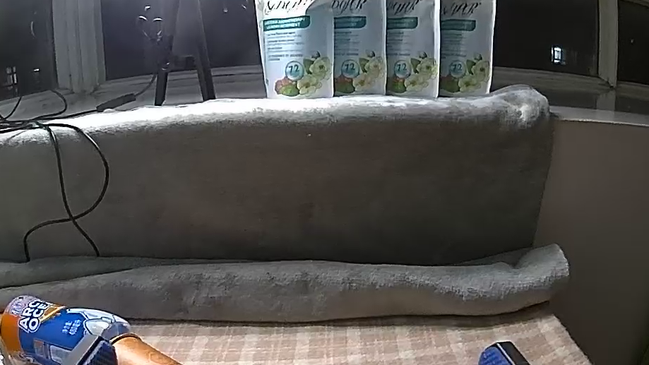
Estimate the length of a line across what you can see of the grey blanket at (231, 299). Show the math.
Actual size ≈ 5.5 cm
Edge pixels: (231, 262), (232, 320)
Size in the image = √((232 − 231)² + (320 − 262)²) = 58 px
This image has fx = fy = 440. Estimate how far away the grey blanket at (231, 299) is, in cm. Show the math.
Distance from the camera = focal length × actual size / size in the image = 440 × 5.5 / 58 = 41.7 cm
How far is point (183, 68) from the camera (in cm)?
112.7
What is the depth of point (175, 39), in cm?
44.2
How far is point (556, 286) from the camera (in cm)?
36.2
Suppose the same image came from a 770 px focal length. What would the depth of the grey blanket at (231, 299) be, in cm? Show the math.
Distance from the camera = focal length × actual size / size in the image = 770 × 5.5 / 58 = 73.0 cm
